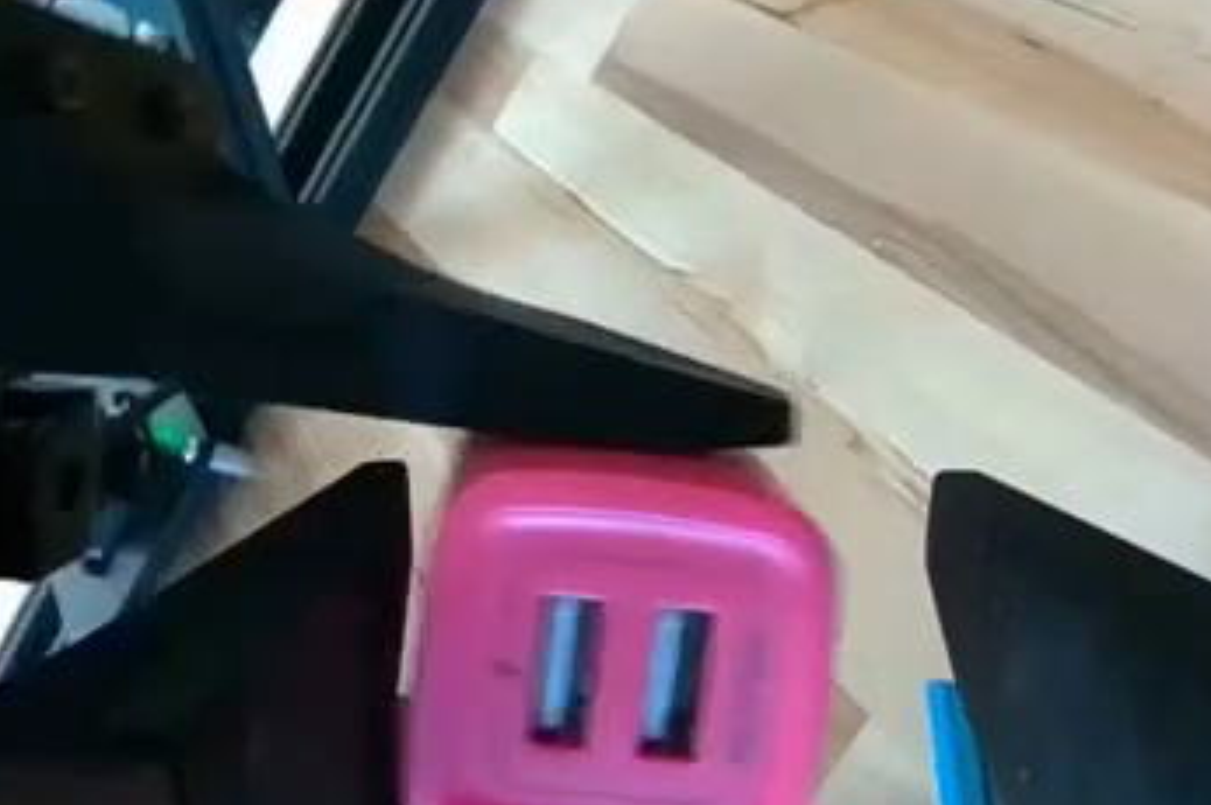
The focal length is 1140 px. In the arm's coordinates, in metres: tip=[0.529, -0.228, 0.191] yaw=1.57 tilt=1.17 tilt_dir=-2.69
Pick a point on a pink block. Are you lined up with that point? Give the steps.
Pink block: at (628, 533)
Spot straight below the gripper: (689, 534)
Offset right in the image ~ 0.010 m (measured parallel to the ground, though from here the point appears left of the landing spot)
Offset up in the image ~ -0.011 m
Image right, in the arm's axes = (cos(yaw), sin(yaw)) = (cos(1.57), sin(1.57)) = (0.001, 1.000)
Image up, in the arm's axes = (-sin(yaw), cos(yaw)) = (-1.000, 0.001)
Move = offset right * image right + offset up * image up = 0.010 * (0.001, 1.000) + (-0.011) * (-1.000, 0.001) = (0.011, 0.010) m
New position = tip + move = (0.529, -0.228) + (0.011, 0.010) = (0.540, -0.218) m
Length of the move = sqrt(0.011**2 + 0.010**2) = 0.015 m
Lined up (within 0.02 m)? 0.015 < 0.02, so yes
